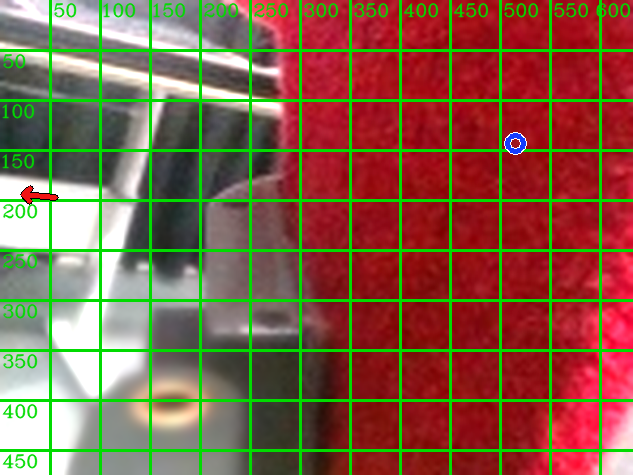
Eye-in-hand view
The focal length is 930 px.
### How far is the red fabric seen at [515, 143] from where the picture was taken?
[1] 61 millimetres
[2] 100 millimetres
1

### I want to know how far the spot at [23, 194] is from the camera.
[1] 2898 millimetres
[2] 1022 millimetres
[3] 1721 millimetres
3

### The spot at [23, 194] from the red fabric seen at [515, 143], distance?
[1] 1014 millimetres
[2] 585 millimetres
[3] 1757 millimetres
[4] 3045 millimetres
3

